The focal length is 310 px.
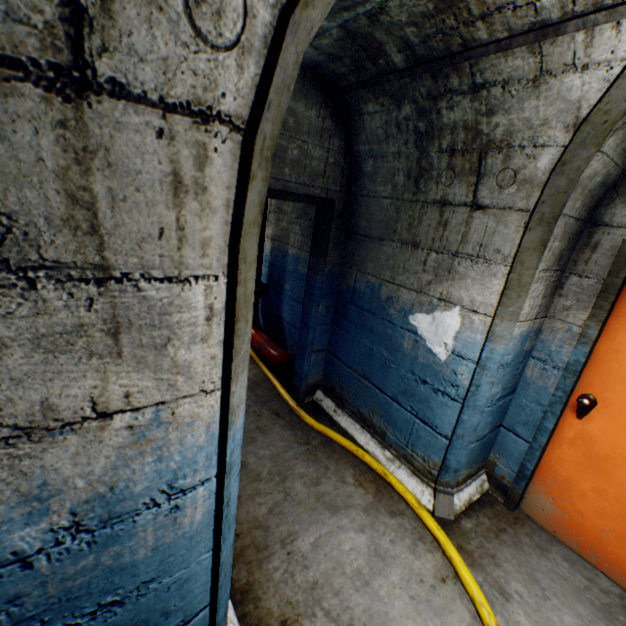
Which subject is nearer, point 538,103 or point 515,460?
point 538,103

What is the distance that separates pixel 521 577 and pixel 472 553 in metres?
0.30

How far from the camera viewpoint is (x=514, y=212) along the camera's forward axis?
186cm

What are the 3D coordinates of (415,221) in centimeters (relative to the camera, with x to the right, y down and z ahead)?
(79, -71, 242)

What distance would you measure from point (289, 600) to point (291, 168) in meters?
2.89

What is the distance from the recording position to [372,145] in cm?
255

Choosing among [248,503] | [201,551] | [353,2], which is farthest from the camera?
[248,503]

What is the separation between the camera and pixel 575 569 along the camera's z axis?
2.19 metres

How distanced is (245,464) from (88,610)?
70.9 inches

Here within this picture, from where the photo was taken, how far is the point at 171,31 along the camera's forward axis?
532mm

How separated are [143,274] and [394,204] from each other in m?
2.30

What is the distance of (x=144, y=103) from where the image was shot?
0.56 m

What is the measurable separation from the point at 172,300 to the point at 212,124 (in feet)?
1.26

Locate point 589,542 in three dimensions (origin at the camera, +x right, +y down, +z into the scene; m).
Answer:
(1.96, 1.63, 2.22)

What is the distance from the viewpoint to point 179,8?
0.52 m

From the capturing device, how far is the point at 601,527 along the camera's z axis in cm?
216

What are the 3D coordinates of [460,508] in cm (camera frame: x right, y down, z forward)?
(116, 154, 247)

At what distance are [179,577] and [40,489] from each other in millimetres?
628

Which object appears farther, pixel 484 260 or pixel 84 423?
pixel 484 260

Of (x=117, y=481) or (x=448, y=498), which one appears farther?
(x=448, y=498)

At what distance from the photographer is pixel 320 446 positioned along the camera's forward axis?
2957 mm

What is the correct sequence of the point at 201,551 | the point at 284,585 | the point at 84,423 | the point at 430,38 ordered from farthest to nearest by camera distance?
the point at 284,585
the point at 430,38
the point at 201,551
the point at 84,423

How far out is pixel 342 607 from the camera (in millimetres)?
1787
